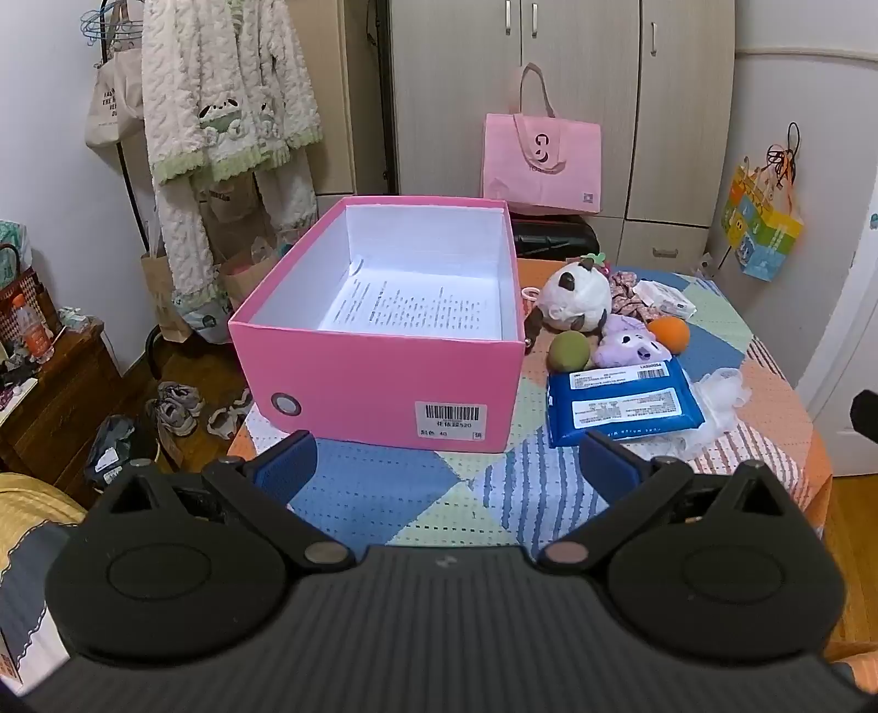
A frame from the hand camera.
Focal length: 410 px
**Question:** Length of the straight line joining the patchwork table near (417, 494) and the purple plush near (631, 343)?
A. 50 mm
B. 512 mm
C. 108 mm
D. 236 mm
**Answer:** D. 236 mm

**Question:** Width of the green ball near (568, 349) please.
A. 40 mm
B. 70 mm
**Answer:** A. 40 mm

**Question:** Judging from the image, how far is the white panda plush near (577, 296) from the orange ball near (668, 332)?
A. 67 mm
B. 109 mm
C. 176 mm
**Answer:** B. 109 mm

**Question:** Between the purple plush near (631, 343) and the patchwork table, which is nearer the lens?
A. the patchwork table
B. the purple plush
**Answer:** A. the patchwork table

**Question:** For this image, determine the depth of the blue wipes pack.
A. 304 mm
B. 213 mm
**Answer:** A. 304 mm

